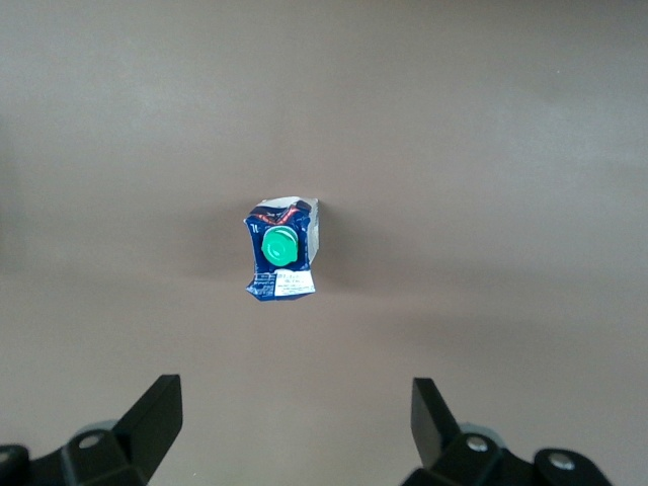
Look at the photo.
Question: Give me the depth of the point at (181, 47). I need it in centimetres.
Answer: 49.1 centimetres

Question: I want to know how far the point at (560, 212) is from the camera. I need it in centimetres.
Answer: 53.7 centimetres

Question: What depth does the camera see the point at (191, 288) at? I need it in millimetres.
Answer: 554 millimetres

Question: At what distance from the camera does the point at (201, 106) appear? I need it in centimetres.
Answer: 50.6 centimetres

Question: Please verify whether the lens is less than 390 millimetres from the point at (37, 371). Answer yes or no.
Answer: no

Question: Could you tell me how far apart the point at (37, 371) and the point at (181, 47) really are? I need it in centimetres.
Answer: 51.0 centimetres

